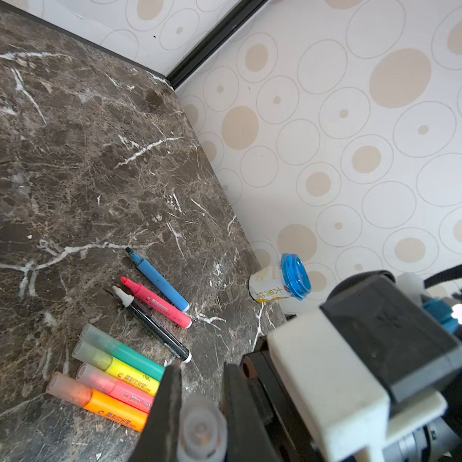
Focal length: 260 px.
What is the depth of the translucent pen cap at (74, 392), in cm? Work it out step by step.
True size ~ 3.8 cm
Endpoints: (49, 380), (90, 400)
Size in pixels = sqrt((90 - 49)**2 + (400 - 380)**2) = 46 px
Distance from the camera = focal length * true size / size in pixels = 260 * 3.8 / 46 = 21.5 cm
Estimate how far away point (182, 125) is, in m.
0.638
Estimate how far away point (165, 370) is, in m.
0.090
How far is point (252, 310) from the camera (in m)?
0.559
